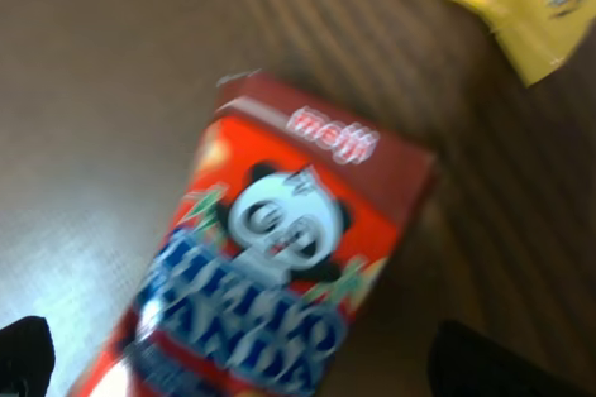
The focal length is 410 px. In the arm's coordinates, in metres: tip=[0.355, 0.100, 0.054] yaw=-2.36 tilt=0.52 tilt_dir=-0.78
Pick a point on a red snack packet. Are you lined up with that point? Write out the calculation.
Red snack packet: pixel (308, 182)
Going straight down, the gripper lands at: (234, 323)
Gap right in the picture: about 0.020 m
Gap up in the picture: about 0.039 m
Picture right, in the arm's axes = (cos(yaw), sin(yaw)) = (cos(-2.36), sin(-2.36)) = (-0.710, -0.704)
Picture up, in the arm's axes = (-sin(yaw), cos(yaw)) = (0.704, -0.710)
Move = gap right * picture right + gap up * picture up = 0.020 * (-0.710, -0.704) + 0.039 * (0.704, -0.710) = (0.013, -0.042) m
New position = tip + move = (0.355, 0.100) + (0.013, -0.042) = (0.368, 0.058) m
Distance to move = sqrt(0.013^2 + (-0.042)^2) = 0.044 m
Lined up (within 0.02 m)? 0.044 >= 0.02, so no
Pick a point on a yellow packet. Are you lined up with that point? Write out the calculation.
Yellow packet: pixel (539, 4)
Going straight down, the gripper lands at: (234, 323)
Gap right in the picture: about 0.104 m
Gap up in the picture: about 0.103 m
Picture right, in the arm's axes = (cos(yaw), sin(yaw)) = (cos(-2.36), sin(-2.36)) = (-0.710, -0.704)
Picture up, in the arm's axes = (-sin(yaw), cos(yaw)) = (0.704, -0.710)
Move = gap right * picture right + gap up * picture up = 0.104 * (-0.710, -0.704) + 0.103 * (0.704, -0.710) = (-0.001, -0.146) m
New position = tip + move = (0.355, 0.100) + (-0.001, -0.146) = (0.354, -0.046) m
Distance to move = sqrt((-0.001)^2 + (-0.146)^2) = 0.146 m
Lined up (within 0.02 m)? 0.146 >= 0.02, so no
